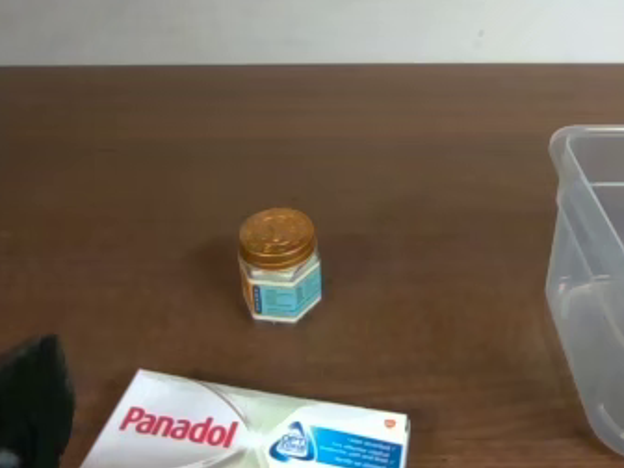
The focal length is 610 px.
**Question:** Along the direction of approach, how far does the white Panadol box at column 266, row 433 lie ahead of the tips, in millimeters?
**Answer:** 93 mm

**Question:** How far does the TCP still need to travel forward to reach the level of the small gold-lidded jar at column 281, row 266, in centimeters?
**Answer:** 17.5 cm

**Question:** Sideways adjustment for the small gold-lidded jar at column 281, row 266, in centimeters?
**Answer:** 4.3 cm left

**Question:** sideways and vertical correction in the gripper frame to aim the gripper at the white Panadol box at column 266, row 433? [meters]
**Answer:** 0.039 m left, then 0.133 m down

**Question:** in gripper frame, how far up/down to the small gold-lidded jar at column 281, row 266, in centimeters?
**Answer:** 11.3 cm down

